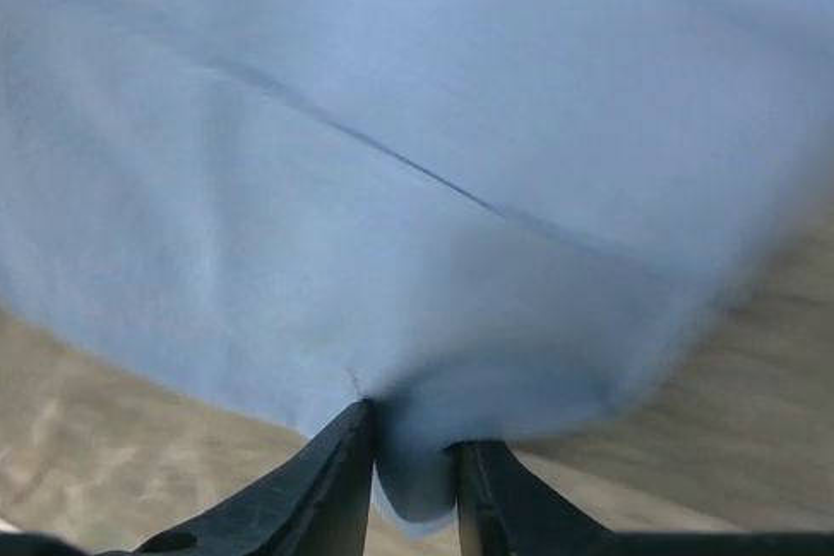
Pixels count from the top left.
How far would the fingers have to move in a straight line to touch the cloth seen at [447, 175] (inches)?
2.2 in

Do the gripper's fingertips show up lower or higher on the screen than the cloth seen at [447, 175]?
lower

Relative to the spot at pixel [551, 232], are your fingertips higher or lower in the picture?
lower

